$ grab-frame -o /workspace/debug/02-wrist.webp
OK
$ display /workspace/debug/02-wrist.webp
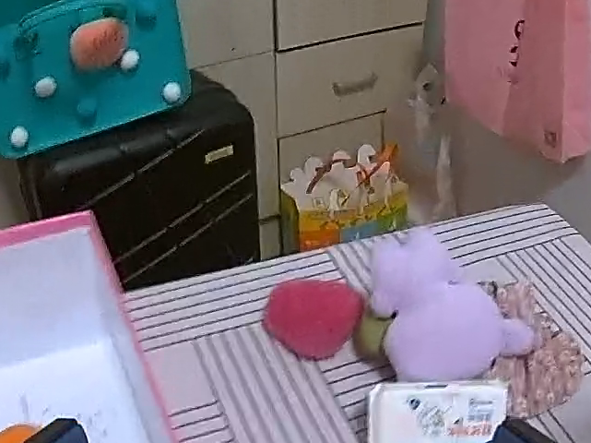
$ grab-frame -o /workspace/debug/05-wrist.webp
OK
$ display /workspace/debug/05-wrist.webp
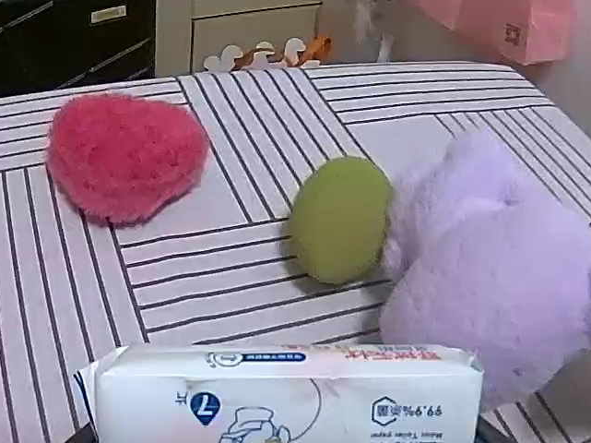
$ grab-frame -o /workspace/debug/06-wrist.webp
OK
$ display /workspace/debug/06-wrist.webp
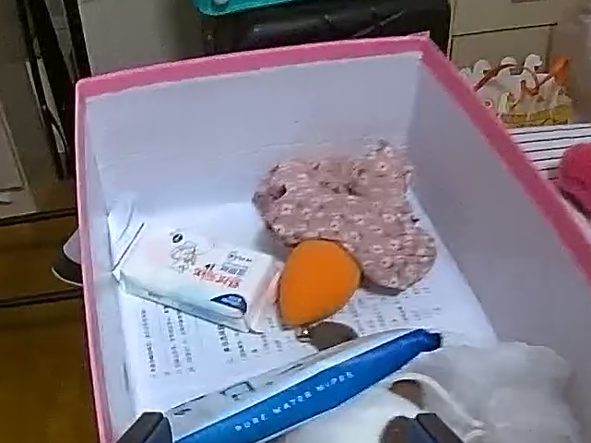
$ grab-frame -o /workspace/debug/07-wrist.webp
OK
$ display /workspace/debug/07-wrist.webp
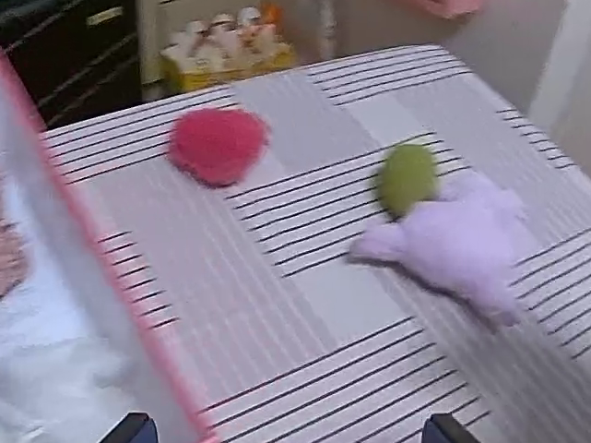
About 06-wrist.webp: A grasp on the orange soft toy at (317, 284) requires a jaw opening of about 5.0 centimetres.
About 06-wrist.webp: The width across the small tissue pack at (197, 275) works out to 4.2 centimetres.
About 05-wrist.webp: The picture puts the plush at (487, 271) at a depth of 18.4 centimetres.
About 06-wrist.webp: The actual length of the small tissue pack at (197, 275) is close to 8.8 centimetres.
